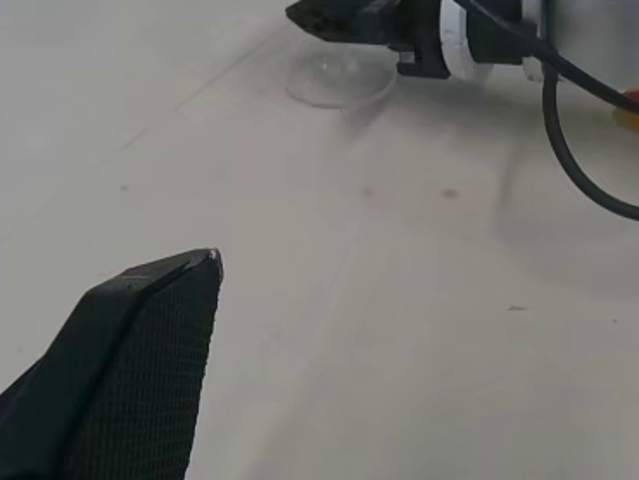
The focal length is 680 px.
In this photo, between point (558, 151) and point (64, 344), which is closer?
point (64, 344)

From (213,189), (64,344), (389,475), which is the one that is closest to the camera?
(64,344)

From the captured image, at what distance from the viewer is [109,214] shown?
35.2cm

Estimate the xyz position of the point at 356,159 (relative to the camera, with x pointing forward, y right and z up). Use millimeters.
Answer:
(365, 20, 43)

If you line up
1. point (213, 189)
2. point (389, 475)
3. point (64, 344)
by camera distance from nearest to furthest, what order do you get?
point (64, 344) < point (389, 475) < point (213, 189)

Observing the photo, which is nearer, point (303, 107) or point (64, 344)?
point (64, 344)

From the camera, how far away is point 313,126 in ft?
1.29

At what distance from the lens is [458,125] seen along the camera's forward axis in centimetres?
37.9

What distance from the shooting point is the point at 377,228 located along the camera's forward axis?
322mm

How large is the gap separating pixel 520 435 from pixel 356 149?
0.19 metres

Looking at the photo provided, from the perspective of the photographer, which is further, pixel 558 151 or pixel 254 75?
pixel 254 75

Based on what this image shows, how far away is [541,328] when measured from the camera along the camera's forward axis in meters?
0.27

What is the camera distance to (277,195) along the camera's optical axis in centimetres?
35.0

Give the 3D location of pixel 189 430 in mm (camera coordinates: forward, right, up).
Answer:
(91, -17, -25)

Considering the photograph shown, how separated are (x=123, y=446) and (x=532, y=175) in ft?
0.99

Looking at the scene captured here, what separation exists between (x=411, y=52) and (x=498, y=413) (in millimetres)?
198

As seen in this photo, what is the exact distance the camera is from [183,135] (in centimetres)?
40.1

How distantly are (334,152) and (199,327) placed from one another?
0.28 meters

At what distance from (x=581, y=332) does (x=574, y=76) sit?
0.363ft

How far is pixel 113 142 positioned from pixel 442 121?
18.9 centimetres

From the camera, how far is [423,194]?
337mm

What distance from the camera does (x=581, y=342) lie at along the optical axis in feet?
0.85

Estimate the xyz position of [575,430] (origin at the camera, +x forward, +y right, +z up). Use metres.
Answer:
(0.233, 0.090, -0.067)
